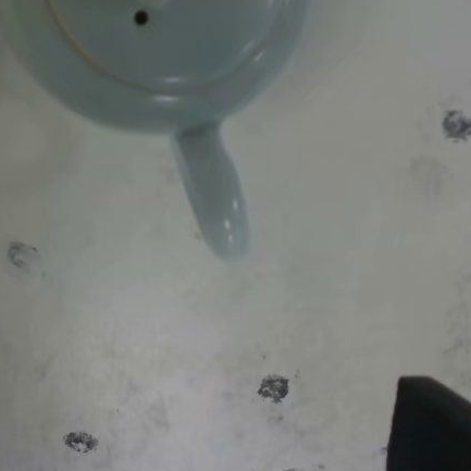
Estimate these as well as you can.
Query: Alignment to the teapot @ (152, 37), two components please: lateral and vertical. [cm] A rough figure will do.
Result: Left: 1 centimeter; up: 6 centimeters.
Query: Can you tell how far the teapot @ (152, 37) is from the camera, in cm? A rough figure will do.
Result: 12 centimeters.
